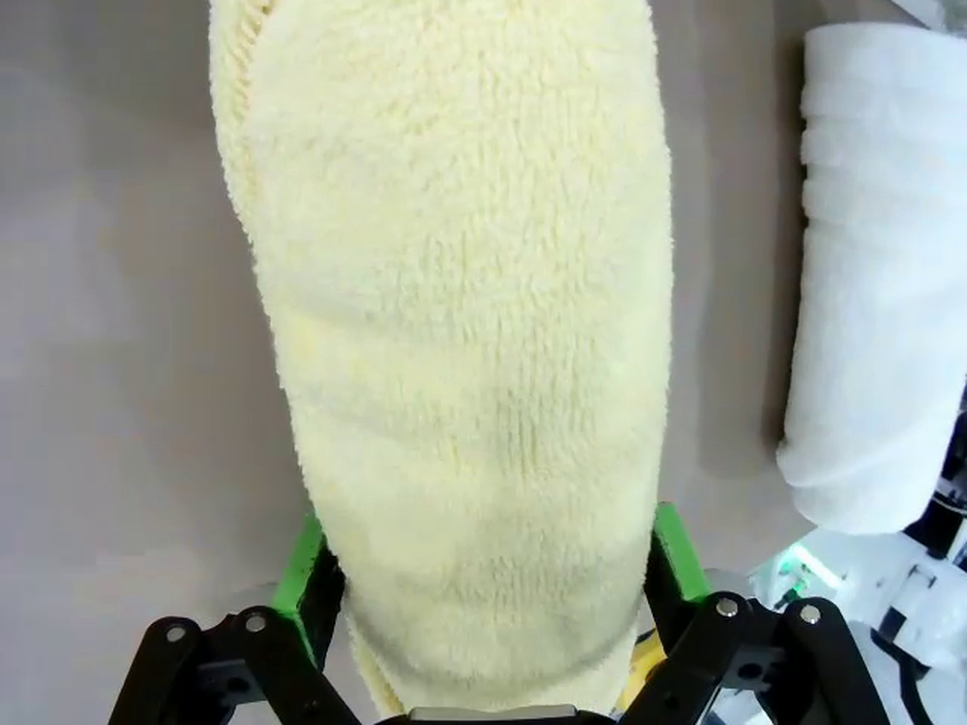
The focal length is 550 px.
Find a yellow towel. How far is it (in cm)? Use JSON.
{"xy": [447, 169], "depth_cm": 6.4}
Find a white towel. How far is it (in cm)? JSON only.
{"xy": [881, 339], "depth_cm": 16.1}
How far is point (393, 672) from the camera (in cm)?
10.8
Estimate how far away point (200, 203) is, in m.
0.113
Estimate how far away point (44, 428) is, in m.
0.110
